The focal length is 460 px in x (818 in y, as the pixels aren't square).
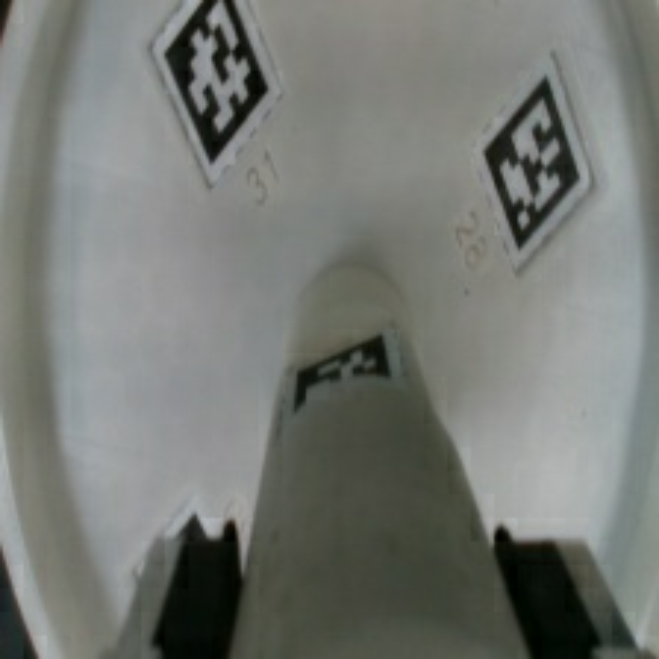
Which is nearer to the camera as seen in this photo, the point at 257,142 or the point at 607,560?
the point at 257,142

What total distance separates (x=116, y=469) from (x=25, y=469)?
25 millimetres

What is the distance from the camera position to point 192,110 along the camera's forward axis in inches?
5.17

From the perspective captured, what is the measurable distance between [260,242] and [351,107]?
0.035 m

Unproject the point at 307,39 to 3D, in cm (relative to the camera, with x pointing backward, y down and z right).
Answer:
(-12.9, -4.4, -0.7)

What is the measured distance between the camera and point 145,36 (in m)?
0.128

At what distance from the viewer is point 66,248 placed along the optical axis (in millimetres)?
135

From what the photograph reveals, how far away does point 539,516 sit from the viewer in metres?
0.152

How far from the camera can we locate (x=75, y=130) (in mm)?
130

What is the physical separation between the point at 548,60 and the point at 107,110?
124 mm

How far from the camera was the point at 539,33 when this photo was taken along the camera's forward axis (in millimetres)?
130

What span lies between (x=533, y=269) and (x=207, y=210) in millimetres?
98

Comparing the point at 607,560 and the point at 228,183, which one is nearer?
the point at 228,183

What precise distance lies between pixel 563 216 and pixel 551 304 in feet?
0.050

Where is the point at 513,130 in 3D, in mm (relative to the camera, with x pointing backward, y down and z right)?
(-134, -31, 51)

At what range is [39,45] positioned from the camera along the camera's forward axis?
0.118 meters

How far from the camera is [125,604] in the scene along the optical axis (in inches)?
6.10

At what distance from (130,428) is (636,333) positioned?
15.7cm

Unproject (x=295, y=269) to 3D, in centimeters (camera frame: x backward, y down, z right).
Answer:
(-13.9, -0.9, -1.2)

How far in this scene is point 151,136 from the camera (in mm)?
132
